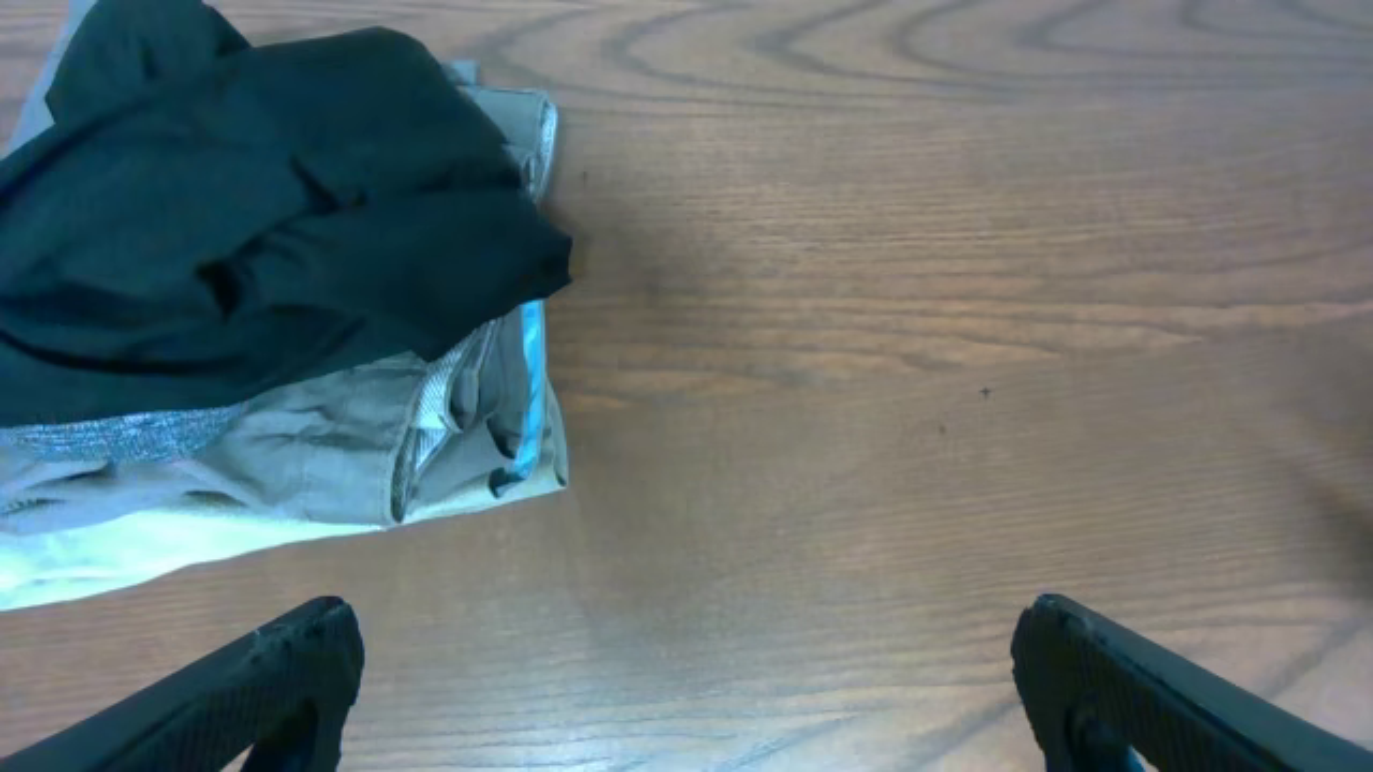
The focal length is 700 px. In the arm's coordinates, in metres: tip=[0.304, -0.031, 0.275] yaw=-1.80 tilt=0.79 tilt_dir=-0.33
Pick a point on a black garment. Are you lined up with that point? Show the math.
Black garment: pixel (273, 228)
Going straight down, the gripper lands at: (631, 627)
Error right in the image: about -0.143 m
Error up in the image: about 0.139 m
Image right, in the arm's axes = (cos(yaw), sin(yaw)) = (cos(-1.80), sin(-1.80)) = (-0.227, -0.974)
Image up, in the arm's axes = (-sin(yaw), cos(yaw)) = (0.974, -0.227)
Move = error right * image right + error up * image up = -0.143 * (-0.227, -0.974) + 0.139 * (0.974, -0.227) = (0.168, 0.108) m
New position = tip + move = (0.304, -0.031) + (0.168, 0.108) = (0.472, 0.077) m
Distance to move = sqrt(0.168^2 + 0.108^2) = 0.200 m
Lined up (within 0.02 m)? 0.200 >= 0.02, so no
